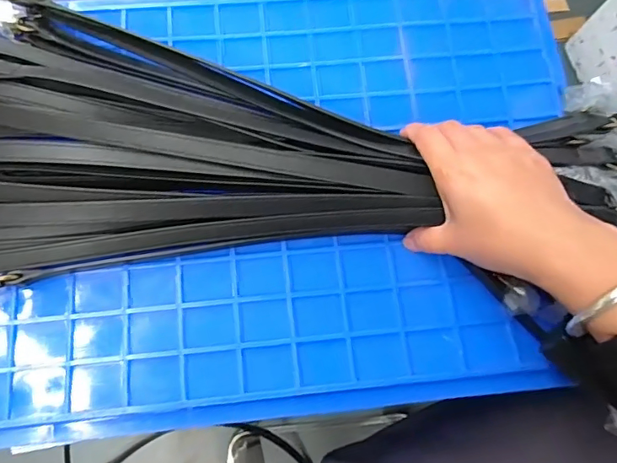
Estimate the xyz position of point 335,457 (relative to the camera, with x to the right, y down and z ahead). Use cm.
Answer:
(2.3, 19.0, 42.6)

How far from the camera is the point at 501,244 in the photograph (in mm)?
288

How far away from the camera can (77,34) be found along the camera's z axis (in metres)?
0.38

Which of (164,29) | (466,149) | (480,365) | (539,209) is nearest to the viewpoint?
(539,209)

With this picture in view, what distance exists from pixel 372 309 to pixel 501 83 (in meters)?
0.22

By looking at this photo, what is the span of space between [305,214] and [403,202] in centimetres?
7.1

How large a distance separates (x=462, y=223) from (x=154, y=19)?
30.2 cm

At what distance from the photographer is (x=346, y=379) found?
347 millimetres

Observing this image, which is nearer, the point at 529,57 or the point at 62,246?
the point at 62,246

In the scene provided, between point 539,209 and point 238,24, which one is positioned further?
point 238,24

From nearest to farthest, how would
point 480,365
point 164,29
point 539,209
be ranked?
point 539,209 < point 480,365 < point 164,29

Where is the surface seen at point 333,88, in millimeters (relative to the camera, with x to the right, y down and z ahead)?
(21, -121, 398)

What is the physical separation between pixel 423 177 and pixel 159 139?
0.608 feet

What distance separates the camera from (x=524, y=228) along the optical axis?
27.9 centimetres

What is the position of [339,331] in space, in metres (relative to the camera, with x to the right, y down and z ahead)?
(0.022, 0.070, 0.353)

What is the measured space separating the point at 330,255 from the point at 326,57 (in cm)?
16.9

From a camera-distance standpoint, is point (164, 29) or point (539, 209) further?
point (164, 29)

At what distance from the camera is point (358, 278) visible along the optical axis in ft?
1.19

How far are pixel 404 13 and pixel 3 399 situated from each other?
43.0cm

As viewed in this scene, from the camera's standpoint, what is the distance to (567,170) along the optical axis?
34.3cm

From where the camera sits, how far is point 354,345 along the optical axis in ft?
1.16

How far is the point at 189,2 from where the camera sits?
0.41 meters

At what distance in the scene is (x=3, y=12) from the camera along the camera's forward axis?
36.8 centimetres
